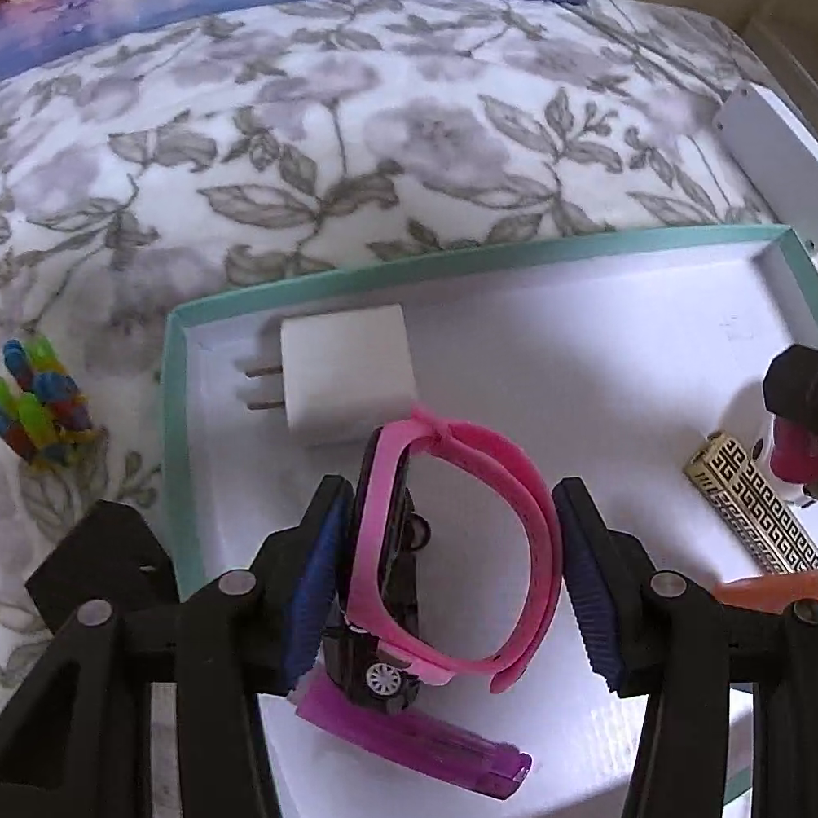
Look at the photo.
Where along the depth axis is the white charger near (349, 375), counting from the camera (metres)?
Depth: 0.155 metres.
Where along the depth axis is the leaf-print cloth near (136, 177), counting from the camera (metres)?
Depth: 0.208 metres.
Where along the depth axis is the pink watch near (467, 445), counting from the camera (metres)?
Depth: 0.113 metres.
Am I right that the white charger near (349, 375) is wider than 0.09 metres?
no
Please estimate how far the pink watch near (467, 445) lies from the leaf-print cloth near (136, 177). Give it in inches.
~8.6 inches
